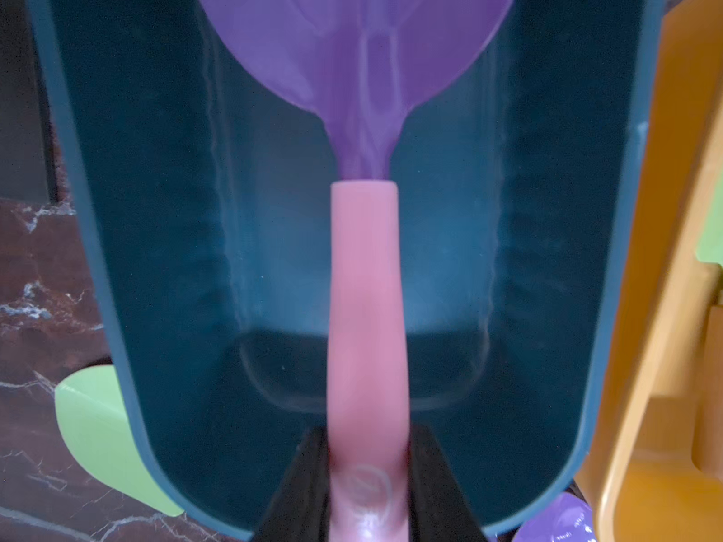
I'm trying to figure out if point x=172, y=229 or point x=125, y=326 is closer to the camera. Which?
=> point x=125, y=326
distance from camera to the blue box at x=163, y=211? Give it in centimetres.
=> ~12.0 cm
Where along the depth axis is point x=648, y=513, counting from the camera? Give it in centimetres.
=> ~15.4 cm
